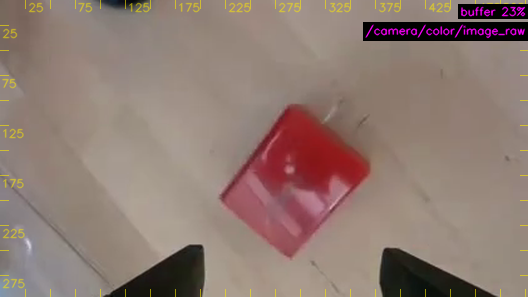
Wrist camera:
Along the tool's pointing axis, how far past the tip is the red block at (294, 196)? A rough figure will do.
7 centimetres
